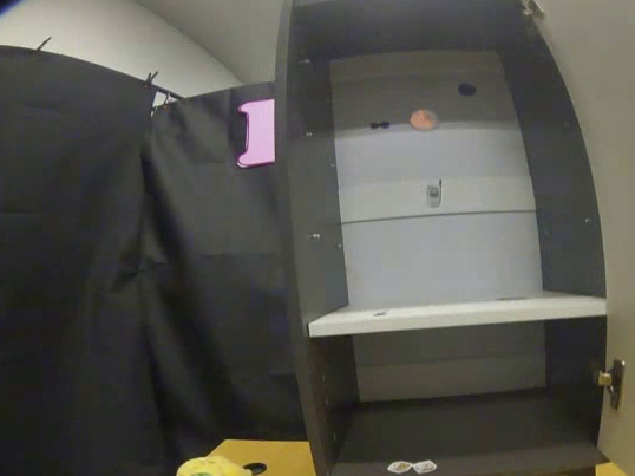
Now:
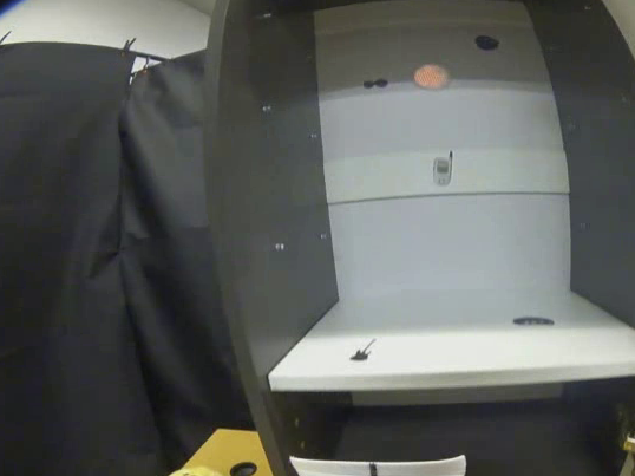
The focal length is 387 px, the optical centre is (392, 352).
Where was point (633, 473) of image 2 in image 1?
[611, 403]
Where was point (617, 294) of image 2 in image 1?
[579, 276]
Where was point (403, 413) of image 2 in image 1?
[407, 401]
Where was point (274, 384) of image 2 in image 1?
[313, 331]
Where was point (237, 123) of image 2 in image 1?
[292, 141]
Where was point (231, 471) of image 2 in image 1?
[244, 466]
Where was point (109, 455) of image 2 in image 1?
[115, 462]
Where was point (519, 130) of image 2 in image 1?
[494, 161]
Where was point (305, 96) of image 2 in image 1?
[325, 133]
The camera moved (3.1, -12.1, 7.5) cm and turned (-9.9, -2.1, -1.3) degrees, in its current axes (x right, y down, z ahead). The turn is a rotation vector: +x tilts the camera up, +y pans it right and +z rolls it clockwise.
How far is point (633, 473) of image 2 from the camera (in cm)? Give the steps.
Match in image 1: (611, 403)
Lens distortion: too large to triangulate
Depth ≈ 29.4 cm
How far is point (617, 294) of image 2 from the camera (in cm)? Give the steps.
Match in image 1: (579, 276)
Lens distortion: too large to triangulate
Depth ≈ 37.0 cm
